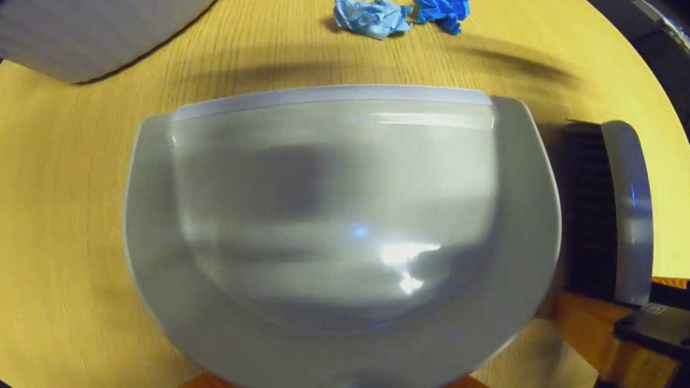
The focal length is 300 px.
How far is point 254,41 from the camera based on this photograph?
0.693 ft

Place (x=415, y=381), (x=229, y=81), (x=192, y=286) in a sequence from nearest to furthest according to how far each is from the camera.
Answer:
(x=415, y=381), (x=192, y=286), (x=229, y=81)

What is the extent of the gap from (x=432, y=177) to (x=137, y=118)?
0.219 meters

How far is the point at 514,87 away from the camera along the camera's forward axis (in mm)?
228

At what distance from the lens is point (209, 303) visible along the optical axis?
125 mm

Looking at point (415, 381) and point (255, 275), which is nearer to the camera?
point (415, 381)

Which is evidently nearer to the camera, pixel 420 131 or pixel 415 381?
pixel 415 381

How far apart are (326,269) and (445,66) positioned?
0.210 meters

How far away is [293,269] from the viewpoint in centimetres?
14.6

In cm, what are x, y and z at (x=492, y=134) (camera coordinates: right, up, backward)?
(9.0, 4.5, -16.4)

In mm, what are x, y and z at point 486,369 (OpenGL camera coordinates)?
(110, -142, -165)

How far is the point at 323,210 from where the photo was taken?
15.5 centimetres

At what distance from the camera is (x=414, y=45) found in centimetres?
22.6

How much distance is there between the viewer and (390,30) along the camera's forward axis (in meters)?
0.214

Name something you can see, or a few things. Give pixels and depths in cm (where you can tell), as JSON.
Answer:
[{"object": "grey dustpan", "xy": [339, 212], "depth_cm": 15.5}, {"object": "broom", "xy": [619, 202]}, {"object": "wooden desktop", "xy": [40, 258]}]

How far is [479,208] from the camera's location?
0.155 meters

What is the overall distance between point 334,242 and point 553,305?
0.191m

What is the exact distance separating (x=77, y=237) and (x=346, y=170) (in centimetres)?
21.4
